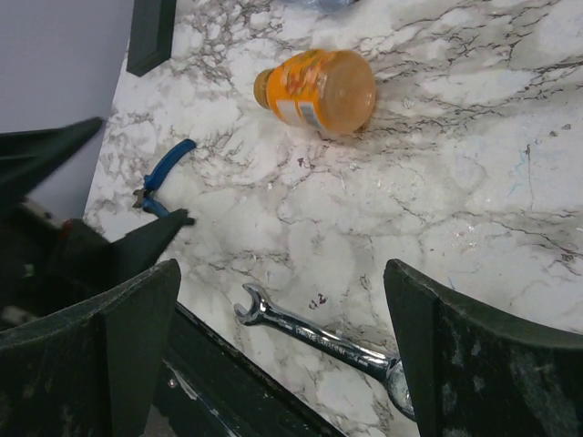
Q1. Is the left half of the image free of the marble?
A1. Yes

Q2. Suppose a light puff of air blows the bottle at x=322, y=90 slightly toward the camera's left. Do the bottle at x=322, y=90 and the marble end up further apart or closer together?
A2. Further apart

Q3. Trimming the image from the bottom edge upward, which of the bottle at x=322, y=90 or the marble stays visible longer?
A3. The bottle

